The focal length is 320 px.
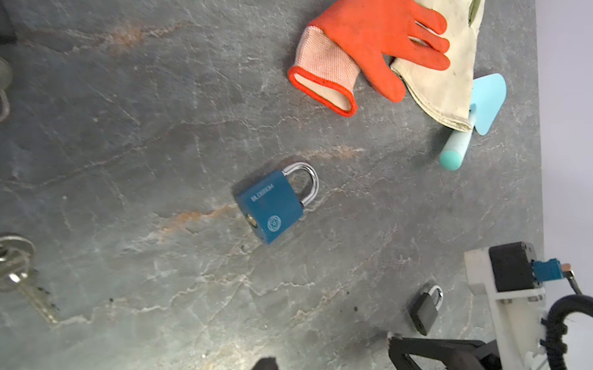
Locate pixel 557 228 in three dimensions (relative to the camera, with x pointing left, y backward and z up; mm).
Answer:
(-519, -556, -82)

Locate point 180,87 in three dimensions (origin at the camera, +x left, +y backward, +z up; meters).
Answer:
(0.068, -0.215, 0.055)

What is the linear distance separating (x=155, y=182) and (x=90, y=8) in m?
0.089

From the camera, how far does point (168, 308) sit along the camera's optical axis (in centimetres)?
20.5

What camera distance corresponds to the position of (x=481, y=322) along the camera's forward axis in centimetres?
40.3

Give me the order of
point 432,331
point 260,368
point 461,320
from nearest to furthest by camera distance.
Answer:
1. point 260,368
2. point 432,331
3. point 461,320

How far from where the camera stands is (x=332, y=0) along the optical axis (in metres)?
0.283

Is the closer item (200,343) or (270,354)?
(200,343)

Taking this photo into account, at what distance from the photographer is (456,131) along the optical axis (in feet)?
1.170

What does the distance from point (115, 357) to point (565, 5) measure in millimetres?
855

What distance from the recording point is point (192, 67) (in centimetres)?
22.0

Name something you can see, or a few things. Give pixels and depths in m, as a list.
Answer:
- larger loose key [3,260]: 0.170 m

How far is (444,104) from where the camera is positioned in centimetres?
35.6

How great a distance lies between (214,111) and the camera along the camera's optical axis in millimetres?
225

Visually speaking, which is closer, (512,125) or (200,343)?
(200,343)

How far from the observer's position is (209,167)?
221 mm

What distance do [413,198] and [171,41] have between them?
25.1 cm

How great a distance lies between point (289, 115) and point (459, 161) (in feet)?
0.652
